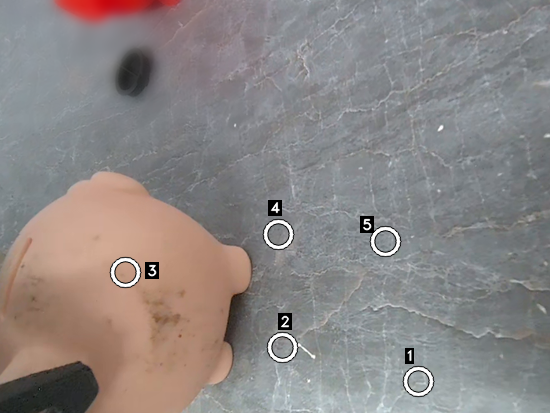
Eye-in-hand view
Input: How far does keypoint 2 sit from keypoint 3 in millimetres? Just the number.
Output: 85
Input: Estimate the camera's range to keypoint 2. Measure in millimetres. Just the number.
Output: 221
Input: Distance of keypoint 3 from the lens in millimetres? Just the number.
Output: 189
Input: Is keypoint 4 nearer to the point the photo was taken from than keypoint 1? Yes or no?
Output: No.
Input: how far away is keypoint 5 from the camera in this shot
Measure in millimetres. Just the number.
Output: 196
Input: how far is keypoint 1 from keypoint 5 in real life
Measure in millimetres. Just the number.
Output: 63
